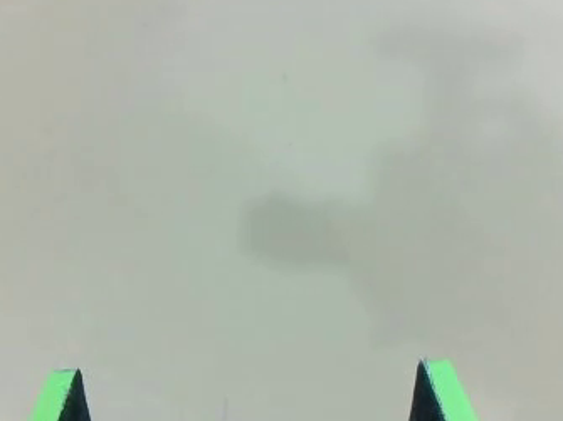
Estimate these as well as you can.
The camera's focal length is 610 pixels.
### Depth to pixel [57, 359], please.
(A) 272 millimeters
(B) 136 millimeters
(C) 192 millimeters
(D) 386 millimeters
D

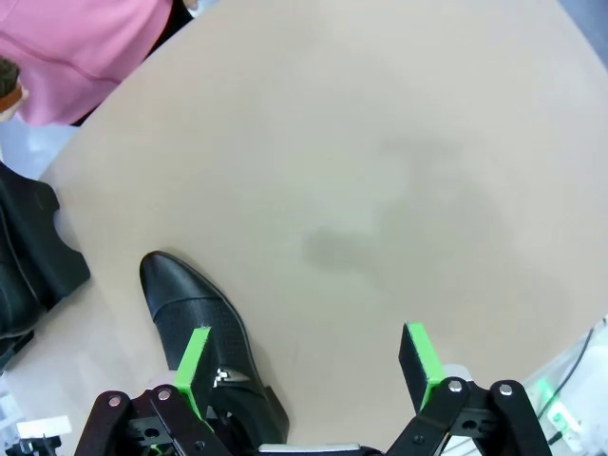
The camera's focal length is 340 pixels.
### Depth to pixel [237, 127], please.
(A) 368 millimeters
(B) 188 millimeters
A

